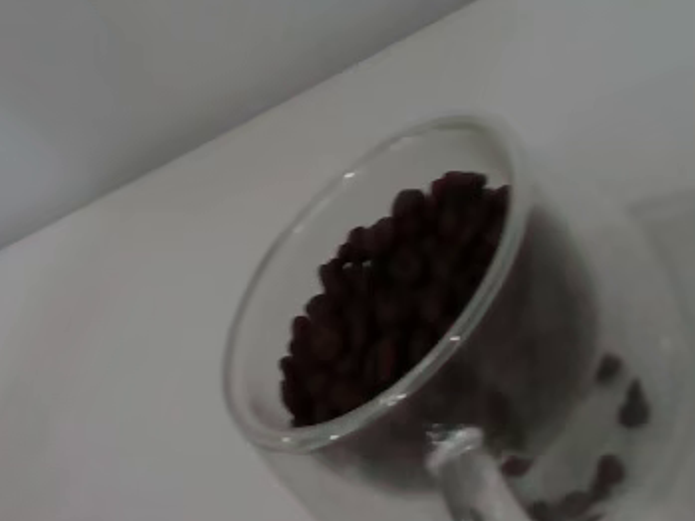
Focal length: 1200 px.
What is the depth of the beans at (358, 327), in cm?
28.1
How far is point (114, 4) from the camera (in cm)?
56.1
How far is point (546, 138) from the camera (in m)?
0.40
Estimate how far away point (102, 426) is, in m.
0.51
